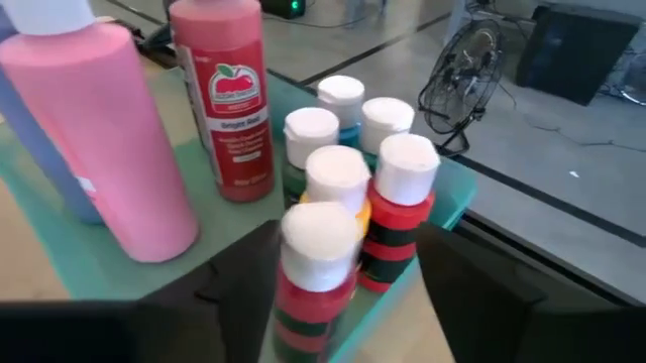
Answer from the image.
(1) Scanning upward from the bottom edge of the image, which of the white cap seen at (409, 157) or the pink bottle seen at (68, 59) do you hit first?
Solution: the white cap
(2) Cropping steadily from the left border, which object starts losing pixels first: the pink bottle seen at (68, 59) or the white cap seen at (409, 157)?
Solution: the pink bottle
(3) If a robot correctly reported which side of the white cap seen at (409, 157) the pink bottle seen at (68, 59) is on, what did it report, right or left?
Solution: left
